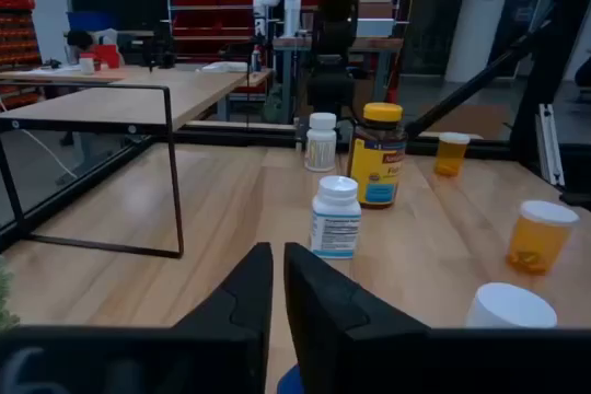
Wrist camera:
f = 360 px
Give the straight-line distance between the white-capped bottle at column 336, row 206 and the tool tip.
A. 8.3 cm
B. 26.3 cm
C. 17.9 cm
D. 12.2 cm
B
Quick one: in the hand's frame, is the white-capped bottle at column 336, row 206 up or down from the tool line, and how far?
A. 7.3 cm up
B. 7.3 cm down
B
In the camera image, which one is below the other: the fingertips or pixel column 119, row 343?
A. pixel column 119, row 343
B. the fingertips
A
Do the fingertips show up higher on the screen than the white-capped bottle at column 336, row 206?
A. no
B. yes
A
